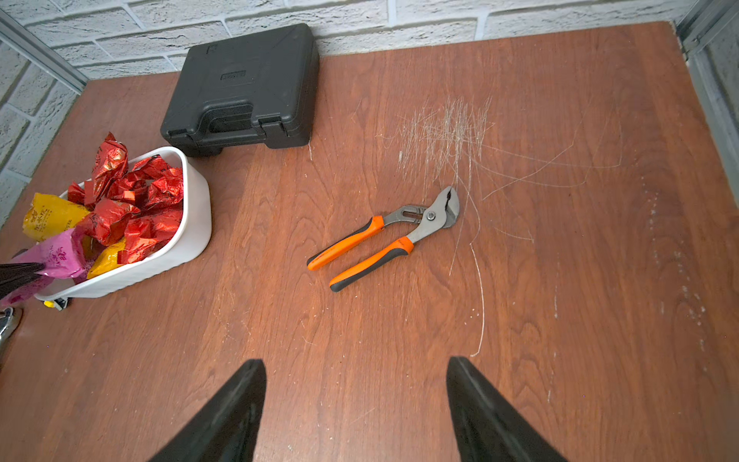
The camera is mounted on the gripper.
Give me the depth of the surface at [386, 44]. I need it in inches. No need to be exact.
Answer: 17 inches
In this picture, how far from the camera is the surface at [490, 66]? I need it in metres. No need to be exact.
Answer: 0.39 metres
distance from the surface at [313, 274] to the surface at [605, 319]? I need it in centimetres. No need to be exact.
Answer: 31 centimetres
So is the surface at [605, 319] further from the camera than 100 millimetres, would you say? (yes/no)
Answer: yes
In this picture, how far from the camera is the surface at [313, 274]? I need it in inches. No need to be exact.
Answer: 13 inches
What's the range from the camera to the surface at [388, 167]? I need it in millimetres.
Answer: 364 millimetres
